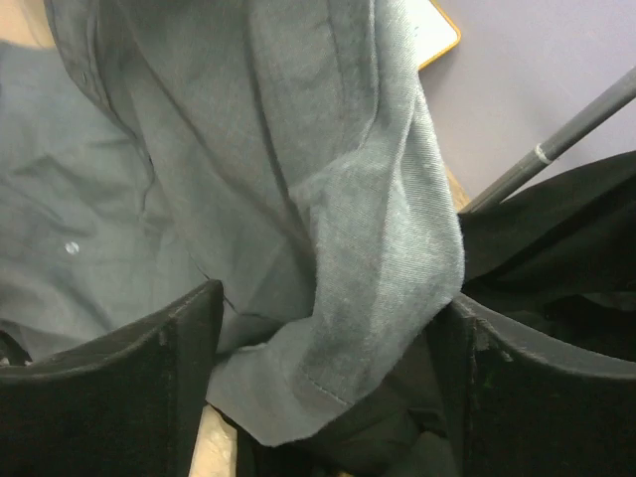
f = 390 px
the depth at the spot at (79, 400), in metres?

Approximately 0.060 m.

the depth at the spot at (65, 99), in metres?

Approximately 0.408 m.

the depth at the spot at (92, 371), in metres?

Approximately 0.065 m.

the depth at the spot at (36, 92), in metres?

Approximately 0.393 m.

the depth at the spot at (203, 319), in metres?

Approximately 0.121 m.

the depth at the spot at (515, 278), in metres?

Approximately 0.459 m.

